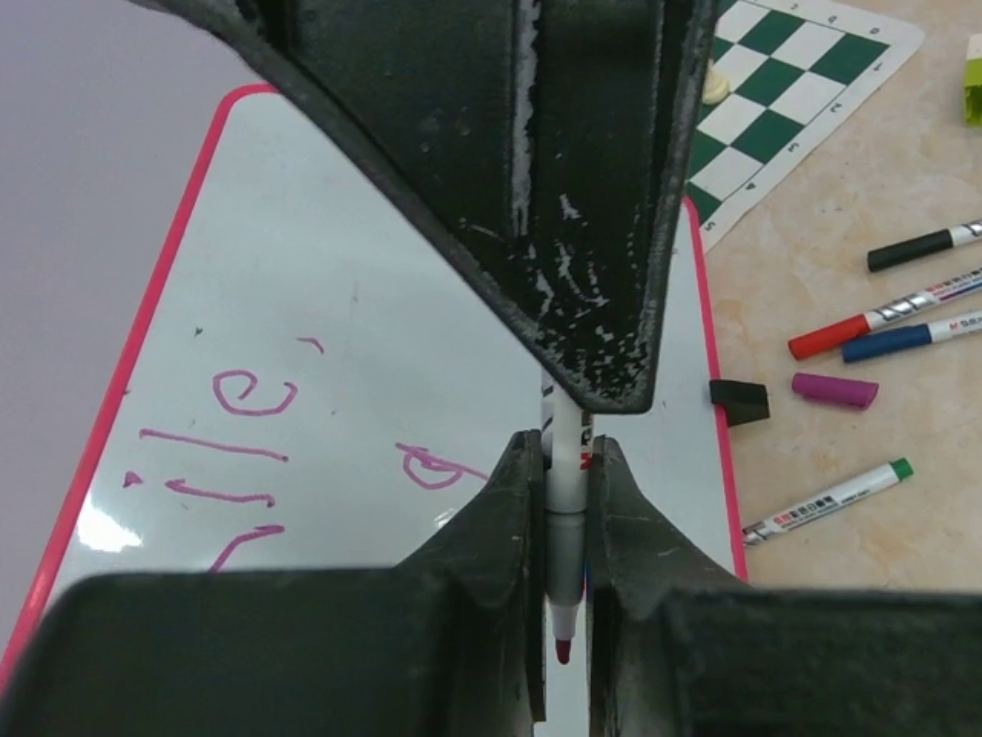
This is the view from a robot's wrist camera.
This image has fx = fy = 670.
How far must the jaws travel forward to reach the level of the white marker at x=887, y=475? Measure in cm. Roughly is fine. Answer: 8cm
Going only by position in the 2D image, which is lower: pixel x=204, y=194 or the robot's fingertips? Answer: the robot's fingertips
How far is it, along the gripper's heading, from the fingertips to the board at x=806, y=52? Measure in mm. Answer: 391mm
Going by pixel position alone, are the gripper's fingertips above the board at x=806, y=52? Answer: no
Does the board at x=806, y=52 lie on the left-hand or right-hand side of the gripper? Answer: right
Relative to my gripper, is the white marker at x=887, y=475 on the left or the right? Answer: right
